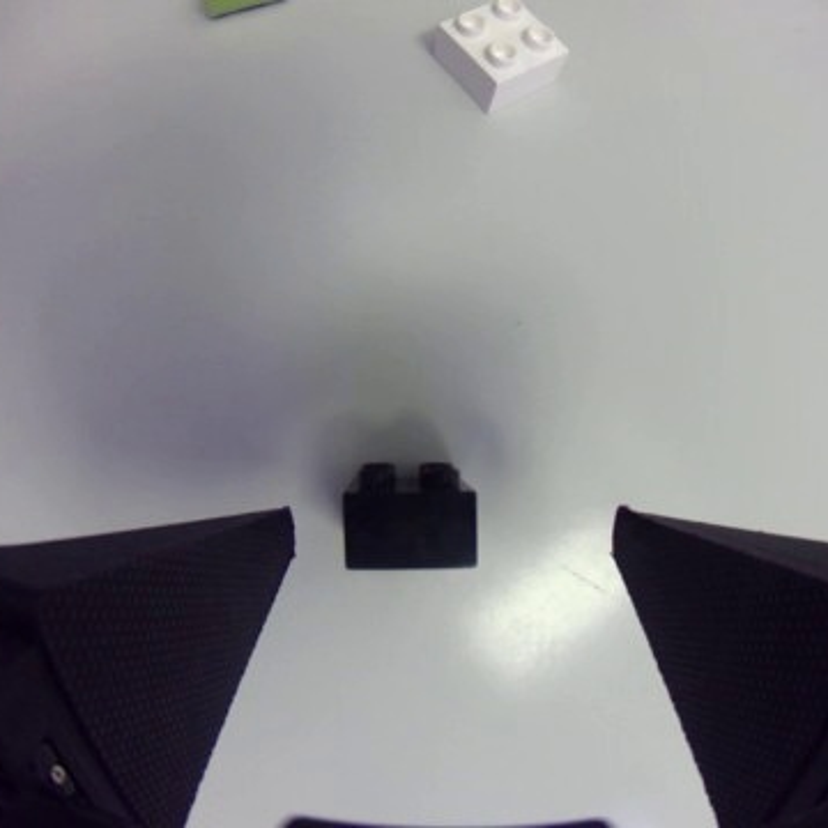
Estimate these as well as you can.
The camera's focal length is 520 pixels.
The camera is separated from the small black brick at pixel [408, 518] by 12.0 cm.
The small black brick at pixel [408, 518] measures 3.1 cm across.
Relative to the camera, the white brick at pixel [497, 54] sits at a depth of 13.9 cm.
